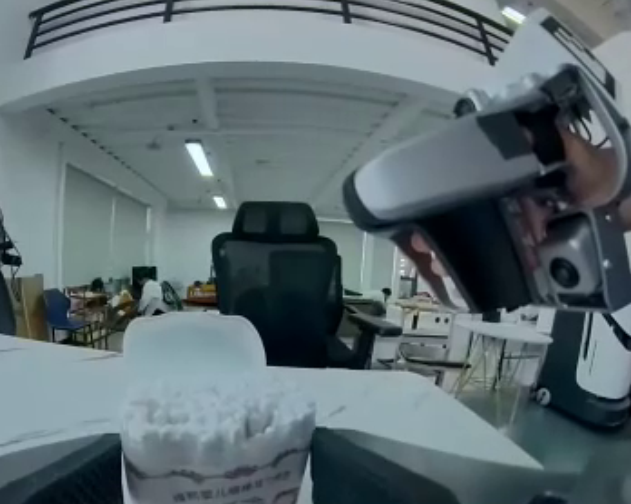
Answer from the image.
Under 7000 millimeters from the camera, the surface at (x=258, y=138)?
Yes
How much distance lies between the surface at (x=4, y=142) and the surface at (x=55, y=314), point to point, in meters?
1.814
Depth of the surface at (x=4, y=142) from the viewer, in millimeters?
1395
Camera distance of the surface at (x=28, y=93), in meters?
1.331
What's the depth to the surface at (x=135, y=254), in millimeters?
4293
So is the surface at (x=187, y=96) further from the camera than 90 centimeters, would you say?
Yes
